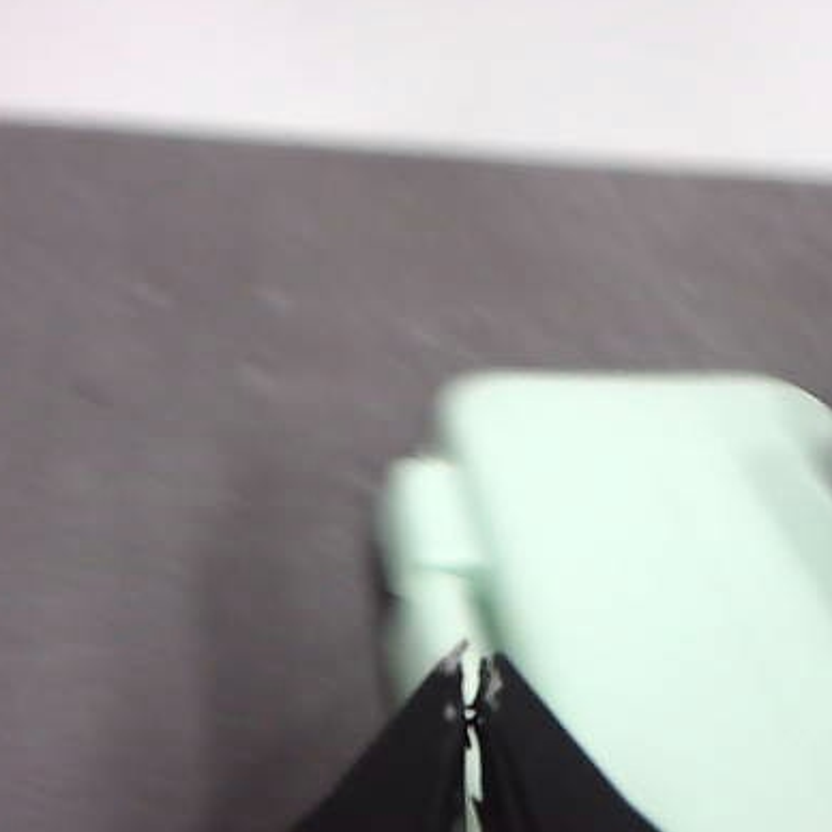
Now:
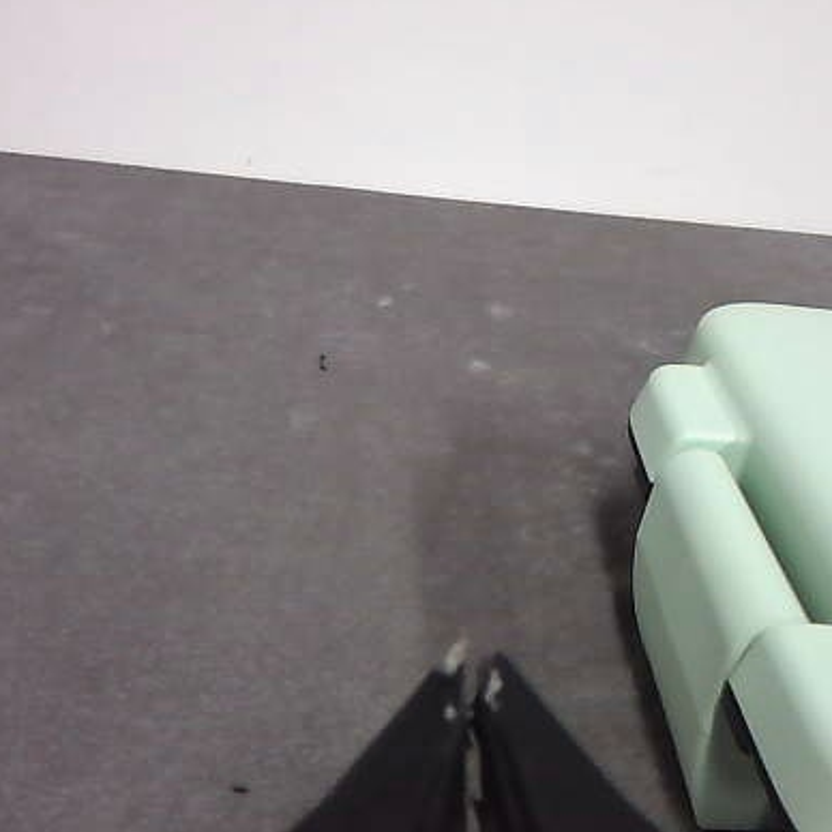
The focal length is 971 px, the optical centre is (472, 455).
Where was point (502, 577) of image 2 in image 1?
[277, 642]
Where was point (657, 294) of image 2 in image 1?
[436, 263]
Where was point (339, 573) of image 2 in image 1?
[119, 659]
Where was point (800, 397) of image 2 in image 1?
[525, 507]
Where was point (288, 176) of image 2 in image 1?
[42, 116]
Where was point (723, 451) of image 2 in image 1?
[461, 572]
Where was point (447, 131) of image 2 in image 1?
[215, 68]
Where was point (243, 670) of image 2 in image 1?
[28, 786]
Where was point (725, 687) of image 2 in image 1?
hidden
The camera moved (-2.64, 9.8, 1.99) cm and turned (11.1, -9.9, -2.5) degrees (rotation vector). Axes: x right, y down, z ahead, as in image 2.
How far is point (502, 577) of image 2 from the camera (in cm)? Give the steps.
Same point in image 1: (277, 642)
Lens distortion: small
Without the rotation = (277, 642) rotated by (-11.1, 9.9, 2.5) degrees = (429, 836)
Disparity in y = 836 - 577 = 259 px
Pixels from centre = 836 - 455 = 381 px
Depth = (focal length · move down - pixels from centre · move ahead) / disparity = (971 · 9.8 - 381 · 1.99) / 259 = (9515.8 - 758.19) / 259 = 8757.61 / 259 = 33.8 cm
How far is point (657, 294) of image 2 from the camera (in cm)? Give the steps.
Same point in image 1: (436, 263)
Lens distortion: small
Without the rotation = (436, 263) rotated by (-11.1, 9.9, 2.5) degrees = (608, 455)
Disparity in y = 455 - 294 = 161 px
Pixels from centre = 455 - 455 = 0 px
Depth = (focal length · move down - pixels from centre · move ahead) / disparity = (971 · 9.8 - 0 · 1.99) / 161 = (9515.8 - 0) / 161 = 9515.8 / 161 = 59.1 cm
